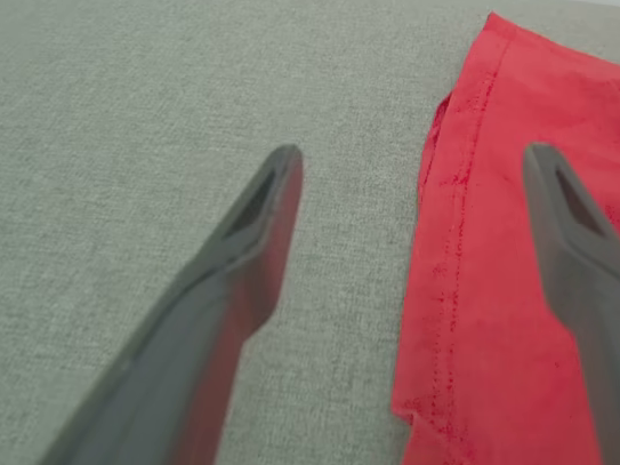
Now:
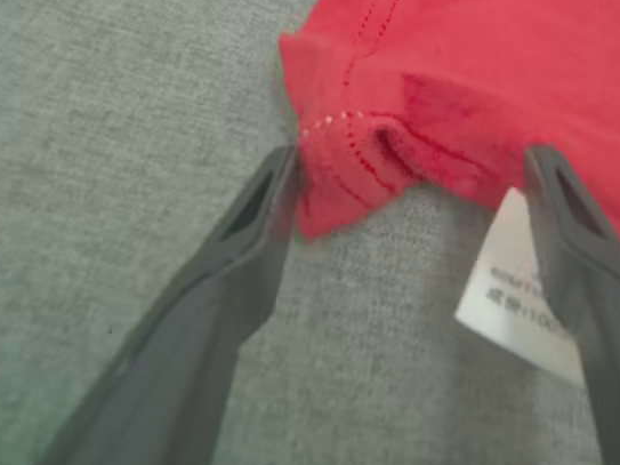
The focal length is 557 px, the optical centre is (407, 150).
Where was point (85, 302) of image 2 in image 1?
[352, 316]
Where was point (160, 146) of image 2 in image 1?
[365, 239]
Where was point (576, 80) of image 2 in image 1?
[592, 163]
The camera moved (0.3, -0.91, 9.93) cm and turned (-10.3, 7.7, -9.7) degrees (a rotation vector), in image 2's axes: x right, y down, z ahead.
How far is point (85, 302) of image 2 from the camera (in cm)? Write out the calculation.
Match in image 1: (352, 316)
Lens distortion: too large to triangulate
Depth by eye ≈ 9.1 cm
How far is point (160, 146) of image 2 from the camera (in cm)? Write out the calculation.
Match in image 1: (365, 239)
Lens distortion: small
With the camera's turn undone = (365, 239) rotated by (10.3, -7.7, 9.7) degrees = (283, 124)
Shift in x = 283 - 160 = 123 px
Pixels from centre = 283 - 407 = -124 px
Depth = (focal length * move right - pixels from centre * move ahead) / shift = (557 * 0.3 - (-124) * 9.93) / 123 = (167.1 - (-1231.32)) / 123 = 1398.42 / 123 = 11.4 cm
